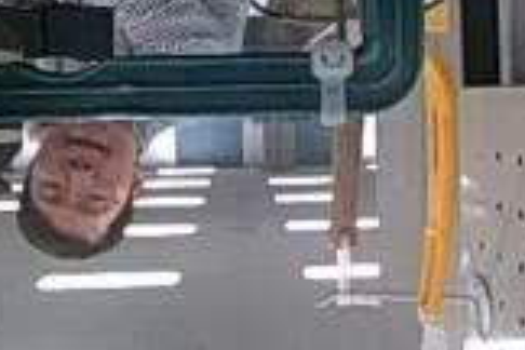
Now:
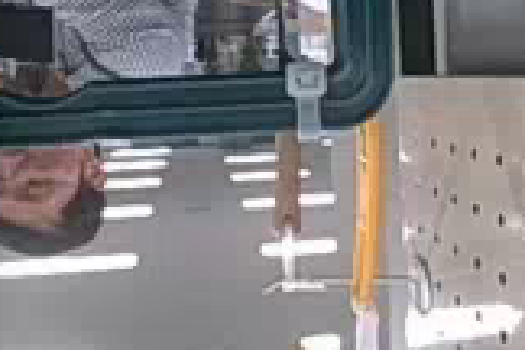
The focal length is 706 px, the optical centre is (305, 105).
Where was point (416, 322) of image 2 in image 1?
[475, 345]
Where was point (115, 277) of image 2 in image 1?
[158, 293]
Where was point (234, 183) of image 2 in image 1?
[278, 204]
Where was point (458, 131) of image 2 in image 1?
out of view
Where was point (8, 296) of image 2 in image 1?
[52, 308]
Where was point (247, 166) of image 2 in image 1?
[292, 188]
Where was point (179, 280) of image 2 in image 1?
[221, 299]
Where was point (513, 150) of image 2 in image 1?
out of view
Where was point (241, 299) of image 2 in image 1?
[282, 321]
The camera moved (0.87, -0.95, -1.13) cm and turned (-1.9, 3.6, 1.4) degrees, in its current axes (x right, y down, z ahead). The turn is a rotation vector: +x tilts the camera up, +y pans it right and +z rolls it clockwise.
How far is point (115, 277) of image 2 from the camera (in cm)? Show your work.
Same point in image 1: (158, 293)
Lens distortion: small
Corrected for the turn = (158, 293) rotated by (1.9, -3.6, -1.4) degrees = (117, 275)
Disparity in x = 117 - 115 = 2 px, too small to triangulate
Depth ≈ 365.1 cm
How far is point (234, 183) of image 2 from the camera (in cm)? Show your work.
Same point in image 1: (278, 204)
Lens distortion: small
Corrected for the turn = (278, 204) rotated by (1.9, -3.6, -1.4) degrees = (236, 182)
Disparity in x = 236 - 234 = 2 px, too small to triangulate
Depth ≈ 403.0 cm
